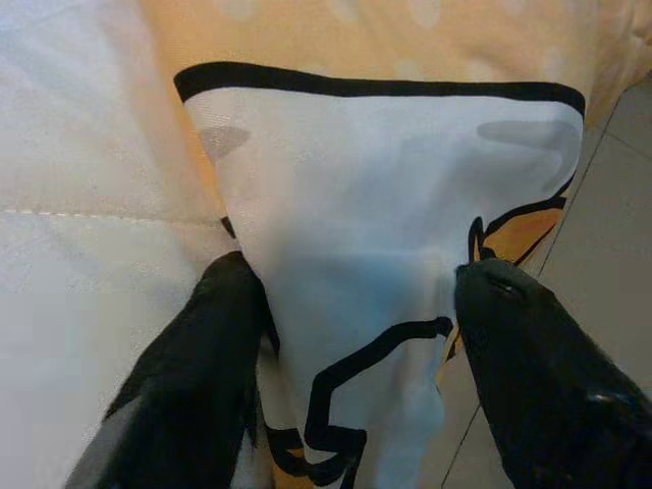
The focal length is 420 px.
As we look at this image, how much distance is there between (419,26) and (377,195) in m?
0.050

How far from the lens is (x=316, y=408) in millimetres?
100

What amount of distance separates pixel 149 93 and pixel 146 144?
1.1 centimetres

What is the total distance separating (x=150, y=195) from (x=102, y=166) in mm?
11

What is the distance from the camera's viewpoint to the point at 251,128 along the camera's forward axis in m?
0.084

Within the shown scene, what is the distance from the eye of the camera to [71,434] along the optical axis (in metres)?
0.078

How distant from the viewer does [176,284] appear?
9.0cm

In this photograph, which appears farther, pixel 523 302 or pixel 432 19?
pixel 432 19

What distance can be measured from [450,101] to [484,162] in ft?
0.069

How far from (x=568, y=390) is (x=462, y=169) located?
0.219 feet

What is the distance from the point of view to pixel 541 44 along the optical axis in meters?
0.128

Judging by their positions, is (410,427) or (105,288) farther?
(410,427)

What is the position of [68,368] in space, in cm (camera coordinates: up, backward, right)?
(-2.3, -8.0, -5.1)

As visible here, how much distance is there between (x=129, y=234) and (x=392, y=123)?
0.212ft

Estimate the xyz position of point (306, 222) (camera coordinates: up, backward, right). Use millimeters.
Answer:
(5, -86, -5)

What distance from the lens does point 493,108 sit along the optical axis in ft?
0.390

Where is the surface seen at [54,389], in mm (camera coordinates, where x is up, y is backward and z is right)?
(-27, -78, -52)

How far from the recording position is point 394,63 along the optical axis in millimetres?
101

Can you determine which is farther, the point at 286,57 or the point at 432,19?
the point at 432,19

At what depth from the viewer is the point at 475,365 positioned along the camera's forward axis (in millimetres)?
87

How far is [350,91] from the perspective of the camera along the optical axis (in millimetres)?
92
